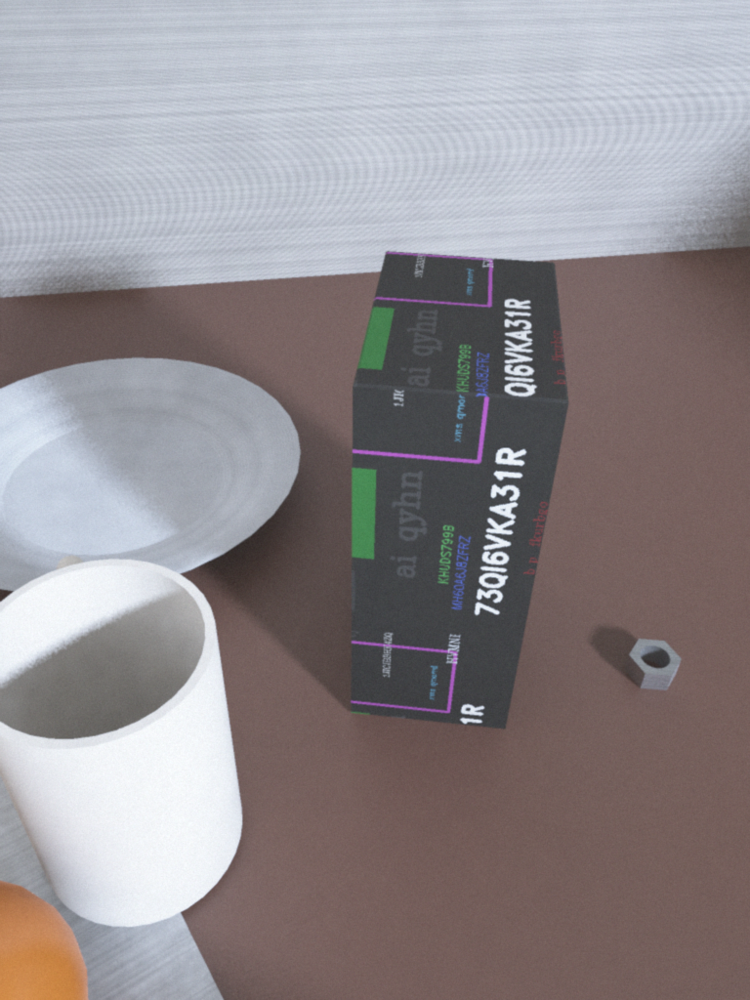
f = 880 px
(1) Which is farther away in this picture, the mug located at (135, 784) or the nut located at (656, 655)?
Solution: nut
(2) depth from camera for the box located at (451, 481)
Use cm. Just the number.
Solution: 27.9
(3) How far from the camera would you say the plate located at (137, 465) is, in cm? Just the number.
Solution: 48.1
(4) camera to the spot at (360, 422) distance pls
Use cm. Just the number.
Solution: 26.9
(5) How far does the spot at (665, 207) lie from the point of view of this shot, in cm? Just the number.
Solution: 69.2
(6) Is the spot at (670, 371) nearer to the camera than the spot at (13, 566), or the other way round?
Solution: spot at (13, 566)
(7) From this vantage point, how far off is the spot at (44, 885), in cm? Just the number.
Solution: 30.3
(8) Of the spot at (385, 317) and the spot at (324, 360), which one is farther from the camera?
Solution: spot at (324, 360)
